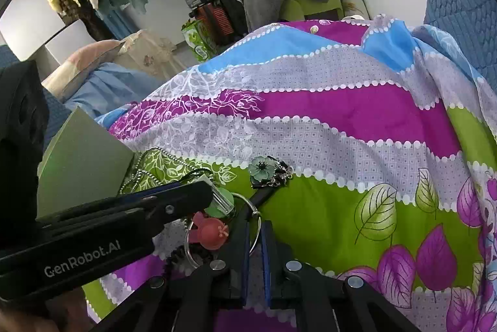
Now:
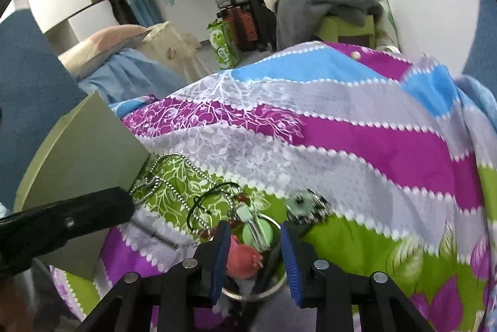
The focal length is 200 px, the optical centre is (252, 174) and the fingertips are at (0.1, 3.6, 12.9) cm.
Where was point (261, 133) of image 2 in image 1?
[222, 114]
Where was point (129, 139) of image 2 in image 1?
[113, 143]
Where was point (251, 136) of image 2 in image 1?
[214, 119]
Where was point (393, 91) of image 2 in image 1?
[347, 54]
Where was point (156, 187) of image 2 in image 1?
[140, 179]
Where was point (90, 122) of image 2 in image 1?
[78, 134]
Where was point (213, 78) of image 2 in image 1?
[182, 75]
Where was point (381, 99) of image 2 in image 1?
[337, 63]
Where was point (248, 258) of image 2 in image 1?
[214, 230]
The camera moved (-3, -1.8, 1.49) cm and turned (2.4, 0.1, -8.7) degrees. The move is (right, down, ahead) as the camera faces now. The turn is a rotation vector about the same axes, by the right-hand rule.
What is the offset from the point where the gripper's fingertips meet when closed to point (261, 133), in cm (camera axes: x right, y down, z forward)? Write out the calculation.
Same point in image 1: (222, 114)
Lens distortion: small
With the camera's turn undone = (222, 114) rotated by (-2.4, -0.1, 8.7) degrees = (231, 119)
Shift in x = 231 − 261 = -30 px
Pixels from centre = 231 − 252 = -21 px
Depth = (focal length × move right − pixels from centre × move ahead) / shift = (200 × (-3) − (-21) × 1.49) / (-30) = (-600 − (-31.29)) / (-30) = -568.71 / (-30) = 19.0 cm
Right of the camera = (x − centre x) × depth / focal length = (261 − 252) × 19.0 / 200 = 0.9 cm
Down from the camera = (y − centre y) × depth / focal length = (133 − 174) × 19.0 / 200 = -3.9 cm
Offset = (right, down, depth) − fingertips = (0.9, -3.9, 19.0) − (0.1, 3.6, 12.9) = (0.8, -7.5, 6.1) cm
Would closing now pinch that exact spot? no
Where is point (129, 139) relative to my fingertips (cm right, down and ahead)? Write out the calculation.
Same point in image 1: (113, 143)
Lens distortion: too large to triangulate
Depth ≈ 19.7 cm
Right of the camera ≈ -14.3 cm
Down from the camera ≈ -4.1 cm
Offset = (right, down, depth) − fingertips = (-14.3, -4.1, 19.7) − (0.1, 3.6, 12.9) = (-14.4, -7.7, 6.8) cm
Would closing now pinch that exact spot? no
